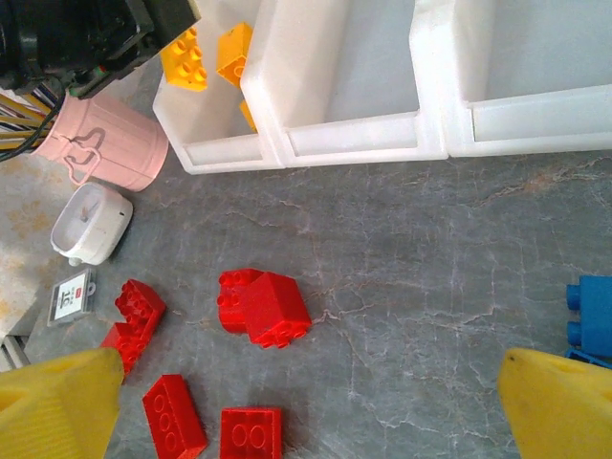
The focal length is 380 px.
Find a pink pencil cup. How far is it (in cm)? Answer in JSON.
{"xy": [110, 139], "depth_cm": 39.0}
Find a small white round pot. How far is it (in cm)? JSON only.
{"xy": [92, 222], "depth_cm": 41.2}
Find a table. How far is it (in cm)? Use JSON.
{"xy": [429, 249], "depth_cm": 22.9}
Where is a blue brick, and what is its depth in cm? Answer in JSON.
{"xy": [591, 316], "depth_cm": 15.0}
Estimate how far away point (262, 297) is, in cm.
25.4
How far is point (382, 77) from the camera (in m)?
0.283
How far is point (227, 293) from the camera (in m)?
0.292
